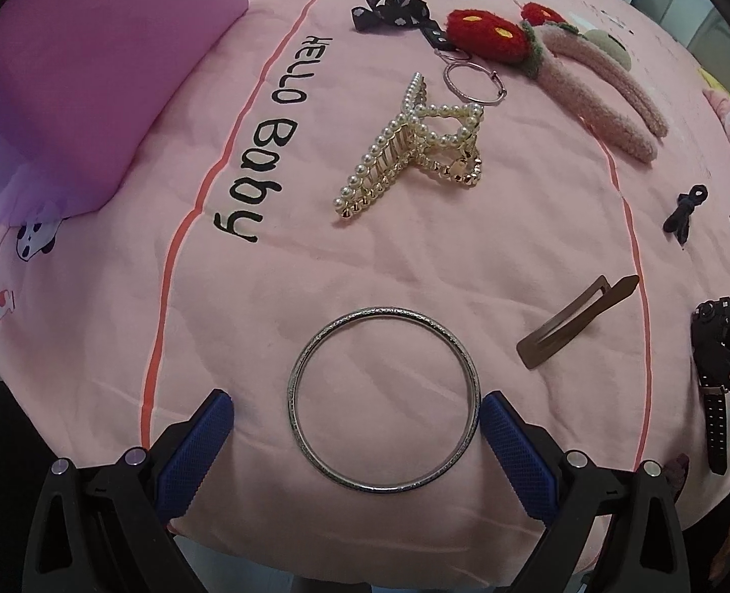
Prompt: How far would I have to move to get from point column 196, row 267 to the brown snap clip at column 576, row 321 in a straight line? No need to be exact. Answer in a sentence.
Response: Measured point to point, point column 196, row 267 and the brown snap clip at column 576, row 321 are 175 mm apart.

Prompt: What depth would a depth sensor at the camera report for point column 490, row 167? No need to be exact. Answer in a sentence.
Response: Point column 490, row 167 is at a depth of 145 mm.

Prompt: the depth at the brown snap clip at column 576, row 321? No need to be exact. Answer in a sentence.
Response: The camera is separated from the brown snap clip at column 576, row 321 by 119 mm.

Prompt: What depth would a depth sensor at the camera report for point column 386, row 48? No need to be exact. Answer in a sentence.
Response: The depth of point column 386, row 48 is 178 mm.

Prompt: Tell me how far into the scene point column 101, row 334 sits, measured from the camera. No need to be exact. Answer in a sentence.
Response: Seen from the camera, point column 101, row 334 lies at a depth of 113 mm.

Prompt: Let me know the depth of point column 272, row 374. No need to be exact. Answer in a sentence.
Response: The camera is separated from point column 272, row 374 by 112 mm.

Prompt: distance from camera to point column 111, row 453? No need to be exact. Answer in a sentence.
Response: From the lens, point column 111, row 453 is about 102 mm away.

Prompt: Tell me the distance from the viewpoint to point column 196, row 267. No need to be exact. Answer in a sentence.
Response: From the viewpoint of this photo, point column 196, row 267 is 123 mm away.

